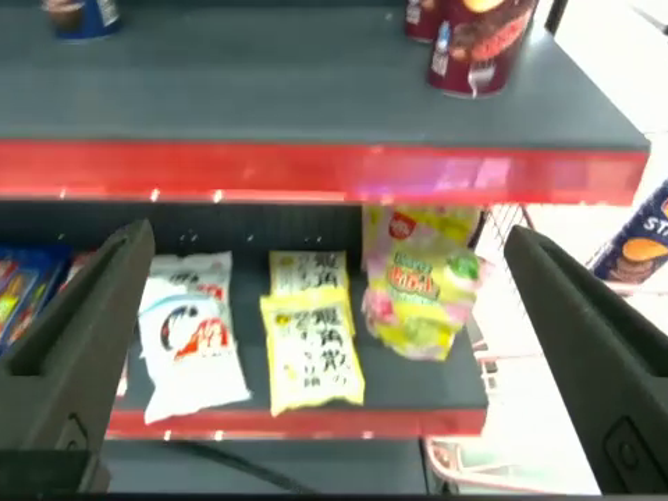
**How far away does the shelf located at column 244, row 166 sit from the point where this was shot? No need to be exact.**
0.32 metres

